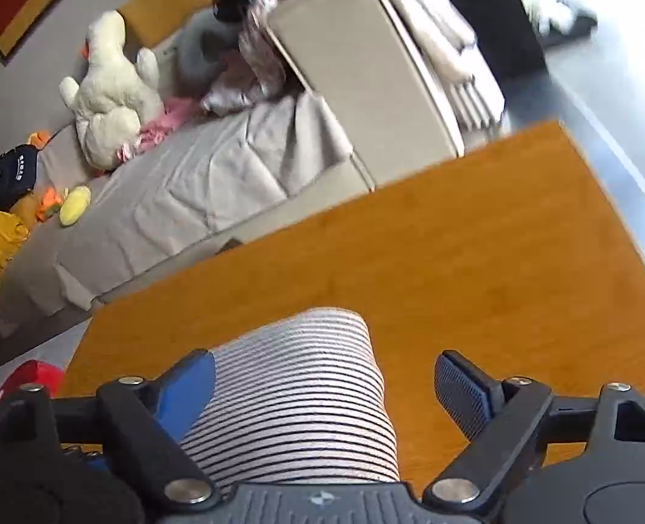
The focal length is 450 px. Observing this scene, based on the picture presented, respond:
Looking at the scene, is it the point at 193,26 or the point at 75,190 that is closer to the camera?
the point at 193,26

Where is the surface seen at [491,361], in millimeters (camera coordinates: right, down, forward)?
(88, 53, 224)

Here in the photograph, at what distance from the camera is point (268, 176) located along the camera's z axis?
1068 mm

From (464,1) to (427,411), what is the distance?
1.339 meters

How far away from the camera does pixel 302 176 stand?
3.455ft

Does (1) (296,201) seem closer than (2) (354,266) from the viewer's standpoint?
No

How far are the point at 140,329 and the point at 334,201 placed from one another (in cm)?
72.7

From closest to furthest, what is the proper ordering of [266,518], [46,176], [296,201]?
[266,518], [296,201], [46,176]

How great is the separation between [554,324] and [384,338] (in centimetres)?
10.3

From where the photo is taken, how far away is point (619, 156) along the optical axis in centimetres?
94.0

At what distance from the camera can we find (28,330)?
1661mm

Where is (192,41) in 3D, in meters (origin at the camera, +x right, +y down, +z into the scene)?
(-0.442, -0.746, 1.374)

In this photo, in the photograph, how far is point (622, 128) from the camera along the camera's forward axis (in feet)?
3.258

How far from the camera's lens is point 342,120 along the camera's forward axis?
0.969 m

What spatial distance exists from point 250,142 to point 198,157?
0.554 ft

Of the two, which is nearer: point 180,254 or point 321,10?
point 321,10

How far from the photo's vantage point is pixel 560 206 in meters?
0.265

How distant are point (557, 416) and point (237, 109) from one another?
3.848 feet

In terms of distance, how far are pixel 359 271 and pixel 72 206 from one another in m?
1.525

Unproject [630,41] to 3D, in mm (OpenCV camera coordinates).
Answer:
(1114, -790, 1222)

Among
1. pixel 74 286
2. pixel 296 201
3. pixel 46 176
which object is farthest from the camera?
pixel 46 176

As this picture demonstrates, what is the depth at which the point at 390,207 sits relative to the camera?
0.366m

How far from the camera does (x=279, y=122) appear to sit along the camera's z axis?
0.990m
